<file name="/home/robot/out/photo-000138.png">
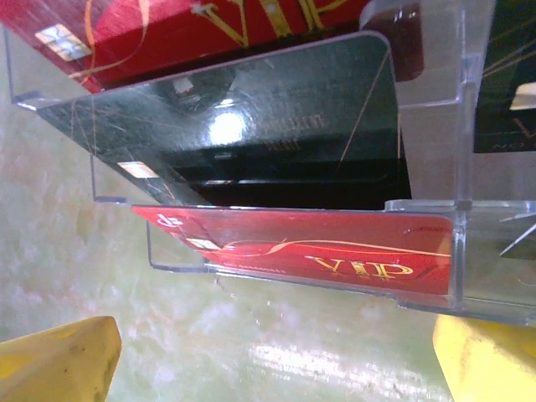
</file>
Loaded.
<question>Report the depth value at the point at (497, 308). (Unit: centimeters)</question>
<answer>9.1</answer>
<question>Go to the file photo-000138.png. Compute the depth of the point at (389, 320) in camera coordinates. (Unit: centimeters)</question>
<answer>11.0</answer>
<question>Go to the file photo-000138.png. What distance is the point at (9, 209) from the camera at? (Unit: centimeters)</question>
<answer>23.3</answer>
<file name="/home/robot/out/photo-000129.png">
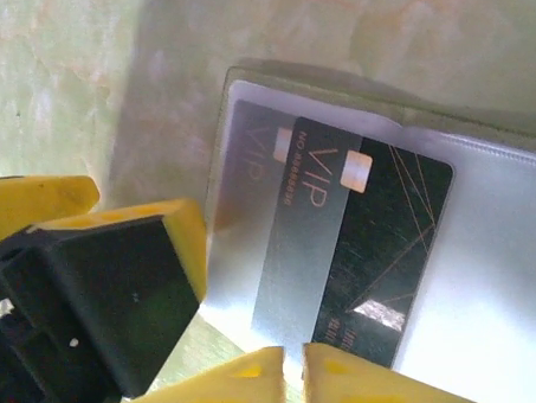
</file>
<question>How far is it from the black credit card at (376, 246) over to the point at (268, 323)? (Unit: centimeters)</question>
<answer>5.6</answer>
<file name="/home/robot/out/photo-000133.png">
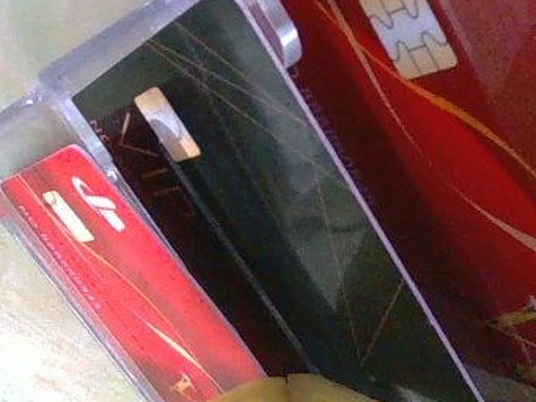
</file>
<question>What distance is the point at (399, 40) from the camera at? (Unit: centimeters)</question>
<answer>6.5</answer>
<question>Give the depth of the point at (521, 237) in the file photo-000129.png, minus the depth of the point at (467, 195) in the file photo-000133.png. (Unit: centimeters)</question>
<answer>4.1</answer>
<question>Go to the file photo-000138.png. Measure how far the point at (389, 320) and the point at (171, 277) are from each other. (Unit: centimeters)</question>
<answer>10.0</answer>
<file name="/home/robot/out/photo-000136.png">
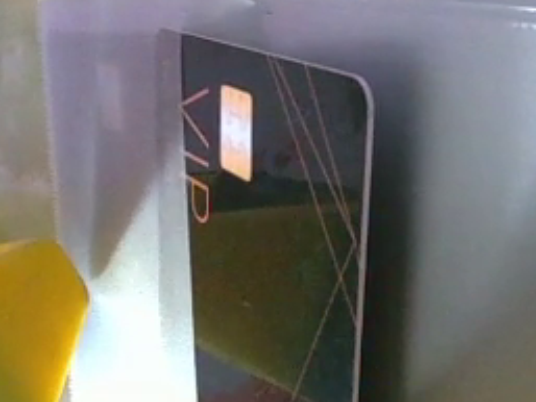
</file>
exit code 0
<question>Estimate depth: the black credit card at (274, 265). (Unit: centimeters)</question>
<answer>11.0</answer>
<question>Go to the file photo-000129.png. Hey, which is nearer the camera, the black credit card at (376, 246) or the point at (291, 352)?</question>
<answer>black credit card at (376, 246)</answer>
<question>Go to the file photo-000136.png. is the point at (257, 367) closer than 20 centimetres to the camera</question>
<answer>yes</answer>
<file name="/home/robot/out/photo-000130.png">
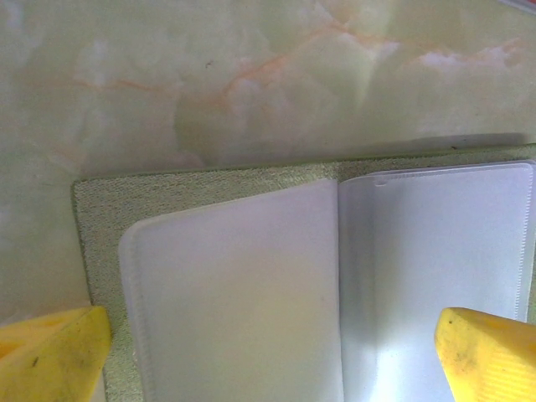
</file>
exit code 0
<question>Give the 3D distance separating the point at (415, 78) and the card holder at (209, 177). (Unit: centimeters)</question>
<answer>7.6</answer>
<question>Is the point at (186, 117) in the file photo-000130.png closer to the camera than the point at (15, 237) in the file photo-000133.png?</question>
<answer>yes</answer>
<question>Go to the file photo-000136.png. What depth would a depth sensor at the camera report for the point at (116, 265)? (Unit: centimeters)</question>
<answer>16.3</answer>
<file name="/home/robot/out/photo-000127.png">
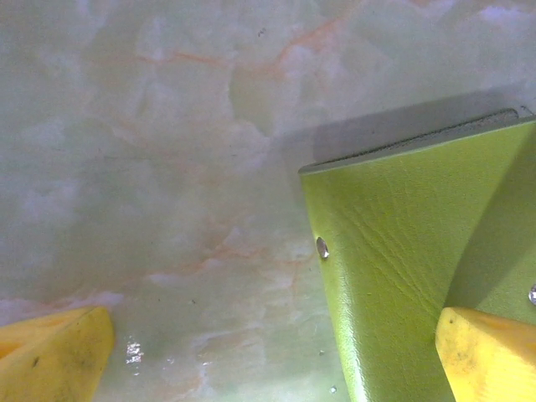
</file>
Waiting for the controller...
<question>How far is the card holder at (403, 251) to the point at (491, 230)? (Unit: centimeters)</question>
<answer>2.6</answer>
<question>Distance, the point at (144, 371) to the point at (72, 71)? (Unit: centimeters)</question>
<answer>8.7</answer>
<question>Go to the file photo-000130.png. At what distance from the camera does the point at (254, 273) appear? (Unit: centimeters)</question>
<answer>9.8</answer>
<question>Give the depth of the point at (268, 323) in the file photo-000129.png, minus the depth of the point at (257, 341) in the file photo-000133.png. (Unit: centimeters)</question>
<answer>7.8</answer>
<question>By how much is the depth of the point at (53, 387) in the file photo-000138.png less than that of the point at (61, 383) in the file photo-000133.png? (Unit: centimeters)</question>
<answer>7.2</answer>
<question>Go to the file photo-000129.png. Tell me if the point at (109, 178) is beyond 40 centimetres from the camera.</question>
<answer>no</answer>
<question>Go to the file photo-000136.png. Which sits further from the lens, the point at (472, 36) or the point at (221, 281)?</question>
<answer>point at (221, 281)</answer>
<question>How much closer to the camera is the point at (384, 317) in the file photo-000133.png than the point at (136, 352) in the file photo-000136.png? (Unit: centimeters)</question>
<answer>7.9</answer>
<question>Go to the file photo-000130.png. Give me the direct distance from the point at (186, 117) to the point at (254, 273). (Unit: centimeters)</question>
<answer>4.9</answer>
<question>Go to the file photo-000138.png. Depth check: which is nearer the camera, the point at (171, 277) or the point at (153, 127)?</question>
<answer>point at (153, 127)</answer>
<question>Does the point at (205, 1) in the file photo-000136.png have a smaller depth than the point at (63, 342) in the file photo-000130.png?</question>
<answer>no</answer>
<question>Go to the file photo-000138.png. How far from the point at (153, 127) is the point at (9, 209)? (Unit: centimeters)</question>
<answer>22.4</answer>
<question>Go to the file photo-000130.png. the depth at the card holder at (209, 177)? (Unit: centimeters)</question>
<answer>9.4</answer>
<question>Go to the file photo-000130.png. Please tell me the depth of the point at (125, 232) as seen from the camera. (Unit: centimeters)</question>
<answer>9.2</answer>
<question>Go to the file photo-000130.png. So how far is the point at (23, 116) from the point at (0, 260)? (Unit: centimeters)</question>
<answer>3.9</answer>
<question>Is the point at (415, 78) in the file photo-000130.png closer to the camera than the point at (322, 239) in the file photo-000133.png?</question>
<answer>no</answer>
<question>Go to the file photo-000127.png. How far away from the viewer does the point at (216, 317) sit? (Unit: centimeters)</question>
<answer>9.9</answer>
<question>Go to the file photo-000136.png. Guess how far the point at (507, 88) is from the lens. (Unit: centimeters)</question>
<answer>8.4</answer>
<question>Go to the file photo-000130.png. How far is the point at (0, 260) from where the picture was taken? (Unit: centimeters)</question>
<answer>8.8</answer>
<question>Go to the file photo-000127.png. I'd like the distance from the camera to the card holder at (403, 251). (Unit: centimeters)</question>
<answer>8.7</answer>
